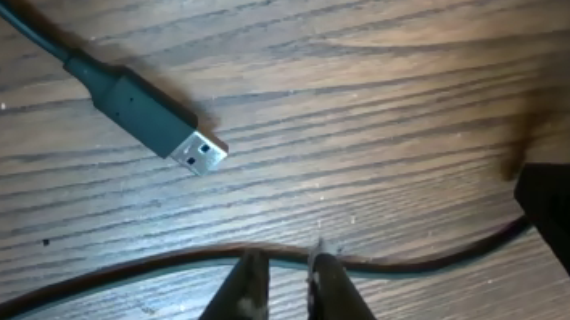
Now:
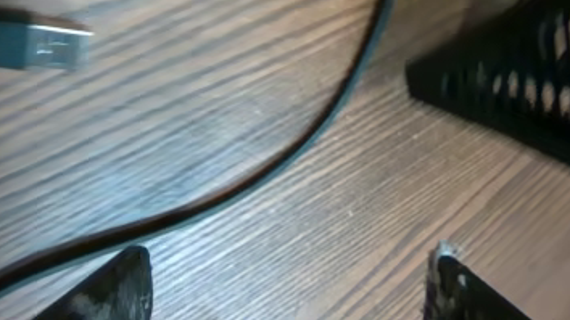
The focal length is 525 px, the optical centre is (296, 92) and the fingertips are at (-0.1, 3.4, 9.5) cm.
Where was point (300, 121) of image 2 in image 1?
[387, 239]
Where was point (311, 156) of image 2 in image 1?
[387, 277]
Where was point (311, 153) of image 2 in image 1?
[388, 274]
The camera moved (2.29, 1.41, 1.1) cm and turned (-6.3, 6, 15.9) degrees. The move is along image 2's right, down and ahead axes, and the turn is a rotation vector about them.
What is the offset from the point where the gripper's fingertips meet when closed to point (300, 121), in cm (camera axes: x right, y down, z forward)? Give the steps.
In image 1: (387, 239)
Lens distortion: small
Corrected for the turn = (387, 239) rotated by (6.3, -6, -15.9) degrees = (358, 156)
Disparity in x = 358 - 300 = 58 px
Pixels from centre = 358 - 296 = 62 px
Depth = (focal length × move right - pixels from centre × move ahead) / disparity = (525 × 2.29 - 62 × 1.1) / 58 = (1202.25 - 68.2) / 58 = 1134.05 / 58 = 19.6 cm
Right of the camera = (x - centre x) × depth / focal length = (300 - 296) × 19.6 / 525 = 0.1 cm
Down from the camera = (y - centre y) × depth / focal length = (121 - 92) × 19.6 / 525 = 1.1 cm
From the fingertips = (right, down, depth) - fingertips = (0.1, 1.1, 19.6) - (-0.1, 3.4, 9.5) = (0.2, -2.3, 10.1) cm
Between the fingers? no
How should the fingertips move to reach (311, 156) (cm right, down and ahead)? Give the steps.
In image 1: (387, 277)
Lens distortion: small
Corrected for the turn = (387, 277) rotated by (6.3, -6, -15.9) degrees = (367, 190)
Disparity in x = 367 - 311 = 56 px
Pixels from centre = 367 - 296 = 71 px
Depth = (focal length × move right - pixels from centre × move ahead) / disparity = (525 × 2.29 - 71 × 1.1) / 56 = (1202.25 - 78.1) / 56 = 1124.15 / 56 = 20.1 cm
Right of the camera = (x - centre x) × depth / focal length = (311 - 296) × 20.1 / 525 = 0.6 cm
Down from the camera = (y - centre y) × depth / focal length = (156 - 92) × 20.1 / 525 = 2.5 cm
From the fingertips = (right, down, depth) - fingertips = (0.6, 2.5, 20.1) - (-0.1, 3.4, 9.5) = (0.7, -0.9, 10.6) cm
Between the fingers? no
